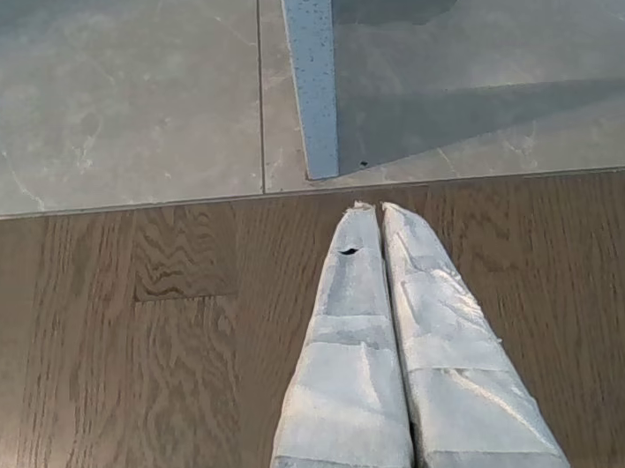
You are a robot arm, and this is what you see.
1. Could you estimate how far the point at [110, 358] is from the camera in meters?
about 0.712 meters
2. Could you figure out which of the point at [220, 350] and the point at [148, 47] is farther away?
the point at [148, 47]
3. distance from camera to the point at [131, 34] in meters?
about 0.915 meters
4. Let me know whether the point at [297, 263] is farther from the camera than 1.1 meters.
nope
